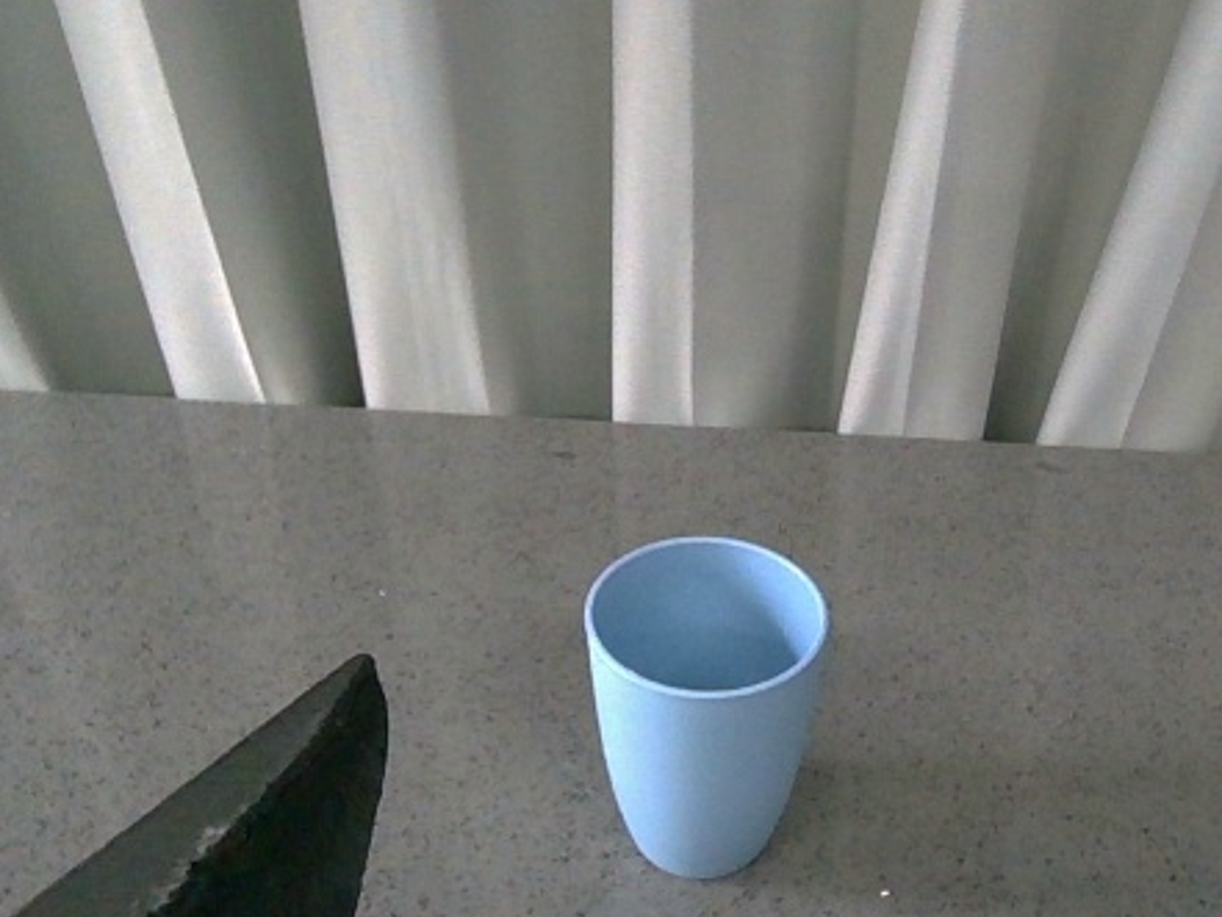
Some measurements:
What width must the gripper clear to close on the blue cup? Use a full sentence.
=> To fit around the blue cup, the fingers should spread 6.9 cm.
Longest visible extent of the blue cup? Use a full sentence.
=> The longest measurement of the blue cup is around 12.0 cm.
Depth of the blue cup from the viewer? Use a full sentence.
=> The blue cup has a depth from the camera of 32.7 cm.
